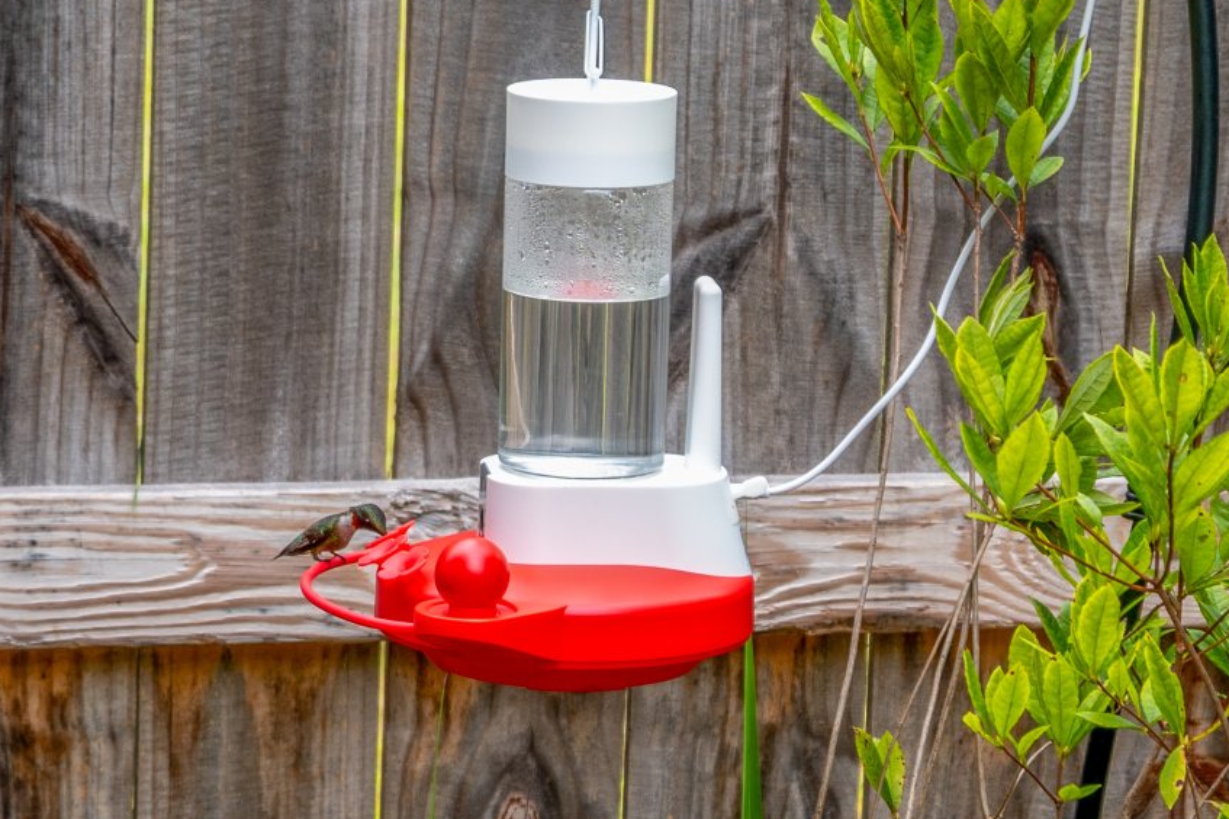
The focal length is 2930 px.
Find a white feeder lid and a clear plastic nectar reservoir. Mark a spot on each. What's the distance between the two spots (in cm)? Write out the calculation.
White feeder lid: at (591, 132), depth ≈ 135.6 cm
Clear plastic nectar reservoir: at (588, 278), depth ≈ 148.0 cm
Offset in the image plane ≈ 6.8 cm
Depth offset = 148.0 - 135.6 = 12.4 cm
Total distance = √(offset in the image plane² + depth offset²) = √(6.8² + 12.4²) = 14.1 cm
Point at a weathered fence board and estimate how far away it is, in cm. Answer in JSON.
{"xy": [229, 559], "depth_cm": 172.9}
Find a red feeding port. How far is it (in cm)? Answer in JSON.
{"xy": [543, 614], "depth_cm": 130.9}
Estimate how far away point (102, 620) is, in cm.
172.6
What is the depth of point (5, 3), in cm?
167.9
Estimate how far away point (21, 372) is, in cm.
171.9
